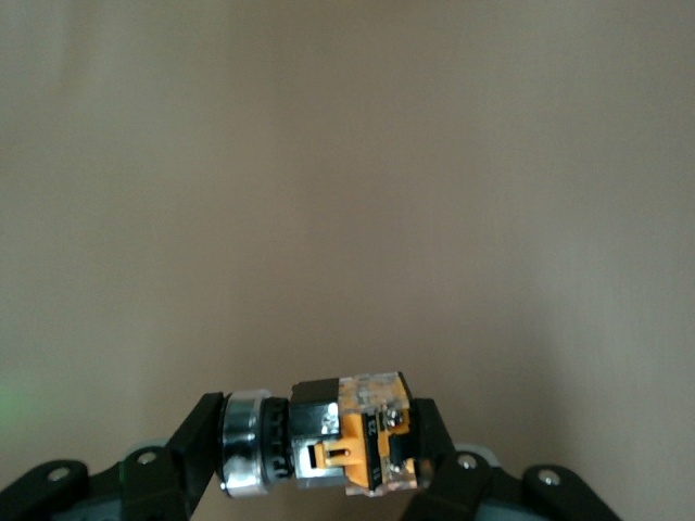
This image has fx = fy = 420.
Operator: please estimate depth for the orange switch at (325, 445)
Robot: 12.8 centimetres
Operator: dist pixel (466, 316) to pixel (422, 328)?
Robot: 2.7 centimetres
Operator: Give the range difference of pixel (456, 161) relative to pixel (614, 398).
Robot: 5.9 centimetres
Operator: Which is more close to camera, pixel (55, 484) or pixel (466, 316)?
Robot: pixel (55, 484)
